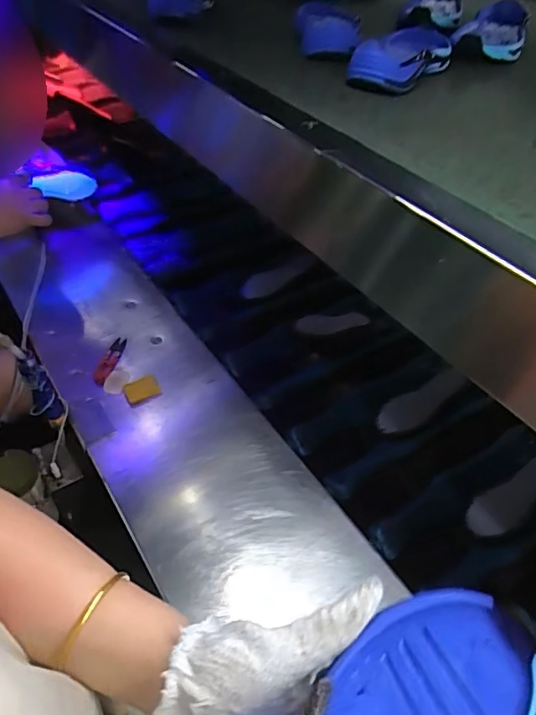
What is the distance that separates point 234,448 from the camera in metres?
0.72

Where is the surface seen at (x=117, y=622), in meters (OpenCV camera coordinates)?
(-0.085, 0.150, 0.285)

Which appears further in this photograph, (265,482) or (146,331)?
(146,331)

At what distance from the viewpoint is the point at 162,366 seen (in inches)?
32.28

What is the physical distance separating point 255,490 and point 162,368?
0.27 metres

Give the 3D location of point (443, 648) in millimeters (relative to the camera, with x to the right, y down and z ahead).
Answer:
(87, 144, 249)

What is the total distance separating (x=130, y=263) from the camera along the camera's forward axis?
1.01 m

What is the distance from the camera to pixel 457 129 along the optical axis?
18.55 inches

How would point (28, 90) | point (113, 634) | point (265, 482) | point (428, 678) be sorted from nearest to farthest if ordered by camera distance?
point (428, 678)
point (113, 634)
point (265, 482)
point (28, 90)

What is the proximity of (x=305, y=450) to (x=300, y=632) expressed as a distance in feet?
1.70

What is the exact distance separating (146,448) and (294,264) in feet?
1.69

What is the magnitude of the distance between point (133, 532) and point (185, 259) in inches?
25.87

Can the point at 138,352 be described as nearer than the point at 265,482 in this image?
No

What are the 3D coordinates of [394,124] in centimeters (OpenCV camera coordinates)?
(12.1, -22.2, 47.9)

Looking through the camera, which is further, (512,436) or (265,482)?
(512,436)

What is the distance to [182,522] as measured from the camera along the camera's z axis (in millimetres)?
641

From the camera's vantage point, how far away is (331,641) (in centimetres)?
25.2

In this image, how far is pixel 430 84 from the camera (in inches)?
22.47

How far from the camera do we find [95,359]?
84.0 cm

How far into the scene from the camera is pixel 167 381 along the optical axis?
0.81m

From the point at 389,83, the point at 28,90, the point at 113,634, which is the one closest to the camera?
the point at 113,634

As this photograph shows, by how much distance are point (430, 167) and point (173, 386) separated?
524 millimetres

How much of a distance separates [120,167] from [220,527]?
111.0 centimetres
